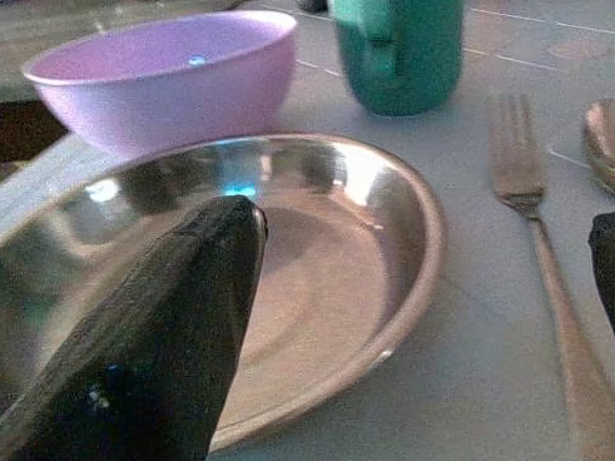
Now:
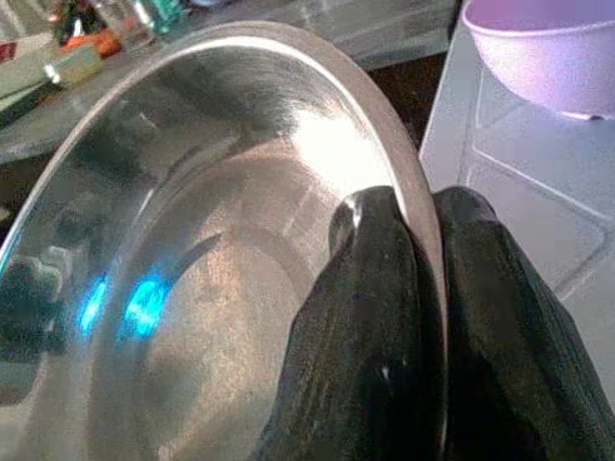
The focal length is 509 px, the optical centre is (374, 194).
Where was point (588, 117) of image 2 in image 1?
hidden
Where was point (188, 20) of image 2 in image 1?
out of view
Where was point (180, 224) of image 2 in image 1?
out of view
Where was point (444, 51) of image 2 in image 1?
hidden
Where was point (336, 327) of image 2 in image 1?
on the gripper
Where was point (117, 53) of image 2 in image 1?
out of view
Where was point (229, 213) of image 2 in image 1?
out of view
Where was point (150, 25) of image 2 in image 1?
out of view
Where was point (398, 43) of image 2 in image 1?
hidden
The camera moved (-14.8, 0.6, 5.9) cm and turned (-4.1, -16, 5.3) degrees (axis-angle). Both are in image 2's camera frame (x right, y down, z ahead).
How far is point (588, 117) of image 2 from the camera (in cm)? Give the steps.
Same point in image 1: hidden, so can't triangulate
Depth ≈ 25.9 cm
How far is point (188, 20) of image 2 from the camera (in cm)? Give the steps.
Same point in image 1: out of view, so can't triangulate
Depth ≈ 97.6 cm
